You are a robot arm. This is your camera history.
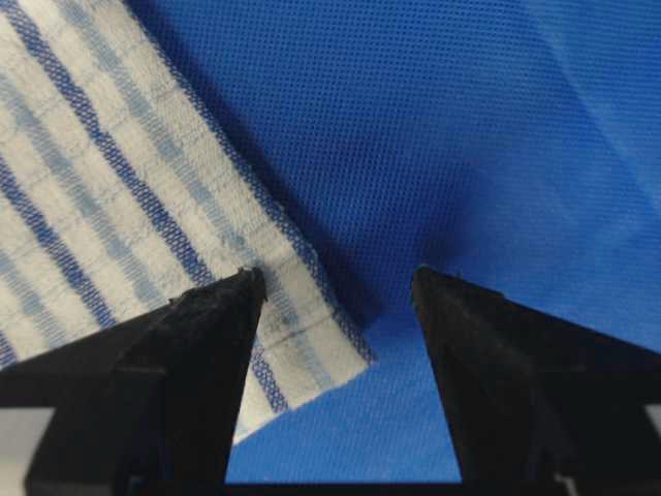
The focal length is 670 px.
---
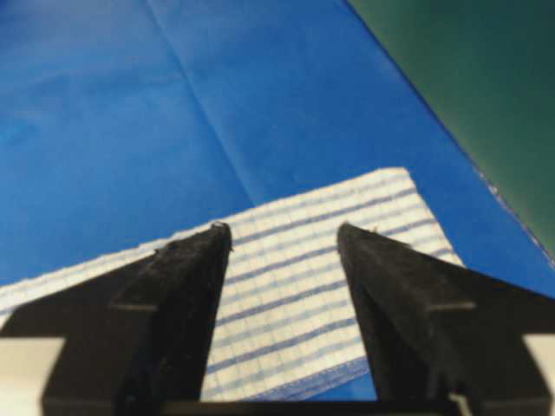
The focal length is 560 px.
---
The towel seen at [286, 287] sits 14.9 inches from the camera.
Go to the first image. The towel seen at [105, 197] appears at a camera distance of 7.0 inches.
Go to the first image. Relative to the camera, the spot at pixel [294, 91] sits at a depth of 6.9 inches.
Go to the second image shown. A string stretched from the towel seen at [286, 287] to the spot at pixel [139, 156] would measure 6.5 inches.
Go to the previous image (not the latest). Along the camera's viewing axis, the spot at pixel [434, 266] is 7.2 inches out.
